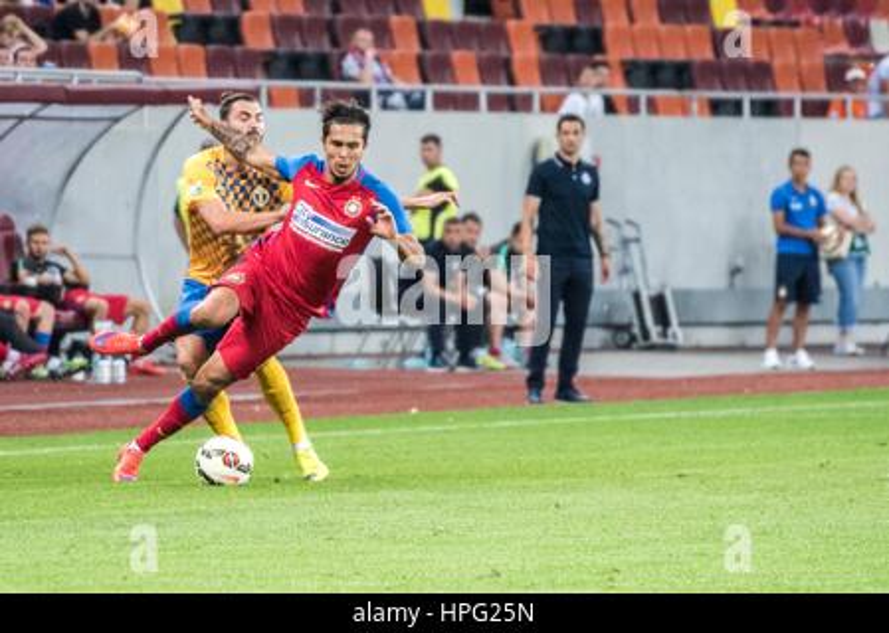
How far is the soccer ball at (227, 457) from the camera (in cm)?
1433.6
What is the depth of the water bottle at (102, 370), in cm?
2456.2
